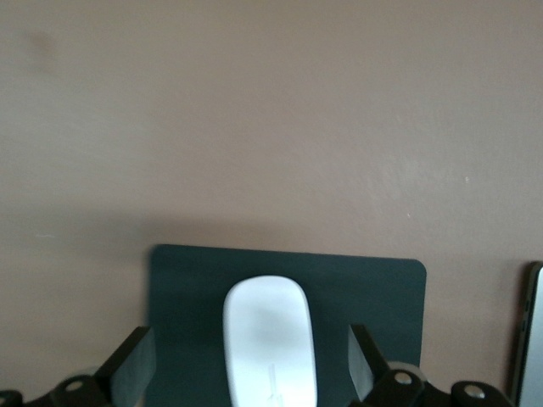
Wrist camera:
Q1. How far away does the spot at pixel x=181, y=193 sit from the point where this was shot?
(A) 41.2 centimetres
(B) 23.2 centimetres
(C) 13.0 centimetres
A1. (B) 23.2 centimetres

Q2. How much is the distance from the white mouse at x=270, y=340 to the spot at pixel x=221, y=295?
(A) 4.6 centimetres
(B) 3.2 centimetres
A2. (A) 4.6 centimetres

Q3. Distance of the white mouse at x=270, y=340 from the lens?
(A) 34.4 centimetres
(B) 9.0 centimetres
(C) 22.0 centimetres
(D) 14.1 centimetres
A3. (C) 22.0 centimetres

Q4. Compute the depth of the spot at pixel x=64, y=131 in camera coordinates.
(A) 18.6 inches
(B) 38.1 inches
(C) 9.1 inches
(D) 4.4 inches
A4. (C) 9.1 inches

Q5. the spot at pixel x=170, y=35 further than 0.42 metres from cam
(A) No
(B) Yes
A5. (A) No

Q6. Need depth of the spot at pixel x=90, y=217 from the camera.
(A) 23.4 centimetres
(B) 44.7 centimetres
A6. (A) 23.4 centimetres

